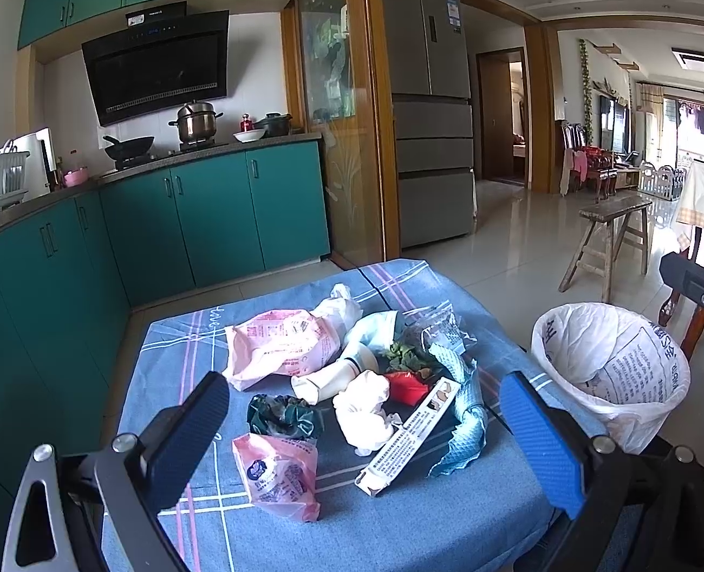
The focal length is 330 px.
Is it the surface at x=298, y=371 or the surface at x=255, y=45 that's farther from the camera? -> Probably the surface at x=255, y=45.
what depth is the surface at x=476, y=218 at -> 2.81 metres from the camera.
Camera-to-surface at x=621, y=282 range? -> That's 1.50 metres.
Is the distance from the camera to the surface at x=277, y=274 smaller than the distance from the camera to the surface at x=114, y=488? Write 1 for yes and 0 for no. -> 0
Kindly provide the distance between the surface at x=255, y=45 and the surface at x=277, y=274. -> Somewhere around 1.65 metres.
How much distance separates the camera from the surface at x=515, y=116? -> The camera is 4.29 metres from the surface at x=515, y=116.
